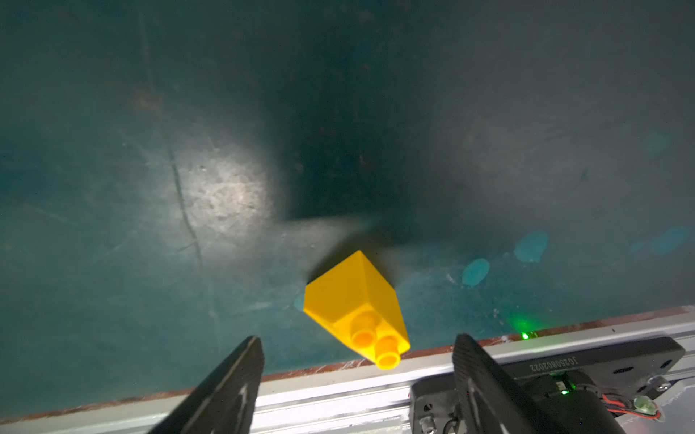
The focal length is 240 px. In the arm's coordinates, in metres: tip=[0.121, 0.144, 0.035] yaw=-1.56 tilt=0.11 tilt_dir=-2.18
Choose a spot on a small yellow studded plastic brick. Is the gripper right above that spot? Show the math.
Small yellow studded plastic brick: at (351, 302)
Where the gripper would land: (354, 352)
Offset right in the picture ≈ -0.001 m
Offset up in the picture ≈ 0.018 m
Picture right, in the arm's axes = (cos(yaw), sin(yaw)) = (cos(-1.56), sin(-1.56)) = (0.011, -1.000)
Picture up, in the arm's axes = (-sin(yaw), cos(yaw)) = (1.000, 0.011)
Move = offset right · picture right + offset up · picture up = -0.001 · (0.011, -1.000) + 0.018 · (1.000, 0.011) = (0.018, 0.001) m
New position = tip + move = (0.121, 0.144) + (0.018, 0.001) = (0.139, 0.145) m
Distance to move = √(0.018² + 0.001²) = 0.018 m
Lined up (within 0.02 m)? 0.018 < 0.02, so yes
